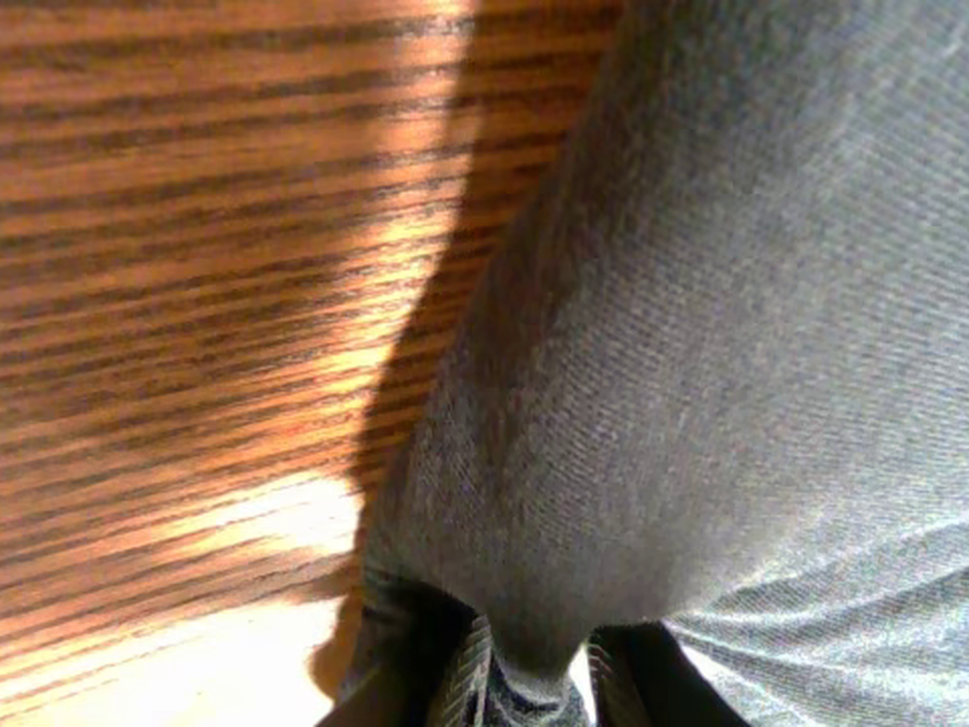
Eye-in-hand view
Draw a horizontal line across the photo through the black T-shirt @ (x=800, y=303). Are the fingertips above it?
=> no
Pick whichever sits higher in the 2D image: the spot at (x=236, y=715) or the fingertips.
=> the fingertips
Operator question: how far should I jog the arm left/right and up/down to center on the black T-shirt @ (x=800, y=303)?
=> 3.1 centimeters to the right / 4.5 centimeters up
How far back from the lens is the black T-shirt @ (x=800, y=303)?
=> 7.7 centimeters
